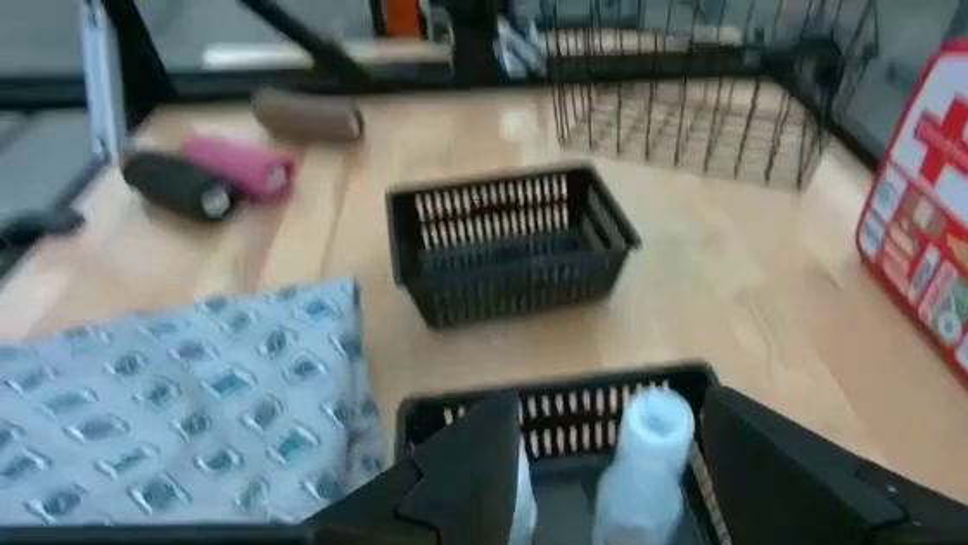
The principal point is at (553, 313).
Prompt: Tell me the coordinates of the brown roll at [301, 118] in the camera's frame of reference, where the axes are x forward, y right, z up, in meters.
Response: 0.558, -0.258, 0.202

